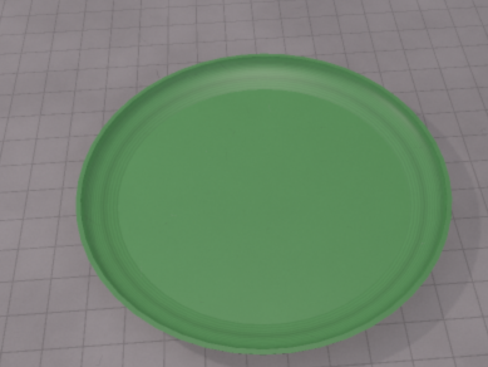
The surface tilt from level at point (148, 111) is 27 degrees.
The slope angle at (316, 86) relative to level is 23 degrees.
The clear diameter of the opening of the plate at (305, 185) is 16.2 cm.
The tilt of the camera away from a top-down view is 38 degrees.
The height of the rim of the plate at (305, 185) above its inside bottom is 0.9 cm.
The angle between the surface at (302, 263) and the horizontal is 0 degrees.
